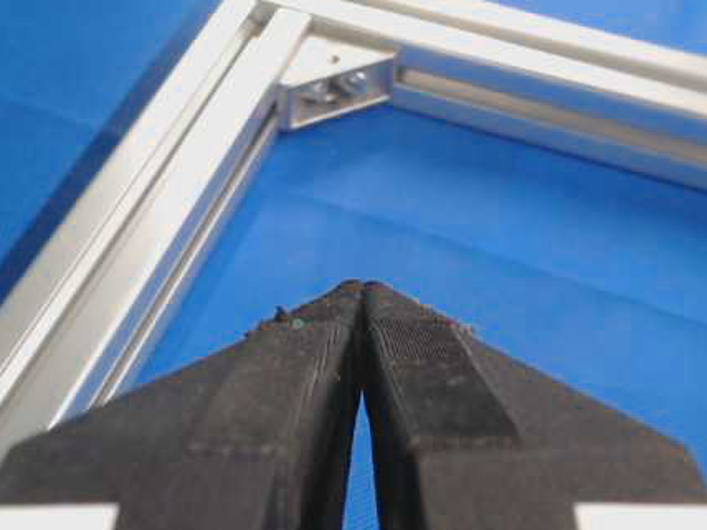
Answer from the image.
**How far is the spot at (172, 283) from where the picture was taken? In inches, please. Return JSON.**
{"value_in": 10.8}

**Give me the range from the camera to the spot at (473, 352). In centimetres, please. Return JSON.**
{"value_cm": 10.8}

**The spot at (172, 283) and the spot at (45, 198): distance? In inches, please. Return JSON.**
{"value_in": 2.3}

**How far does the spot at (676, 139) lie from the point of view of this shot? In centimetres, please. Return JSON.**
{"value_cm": 31.5}

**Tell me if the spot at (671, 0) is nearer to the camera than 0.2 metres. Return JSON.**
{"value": false}

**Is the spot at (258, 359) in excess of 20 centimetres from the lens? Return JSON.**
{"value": false}

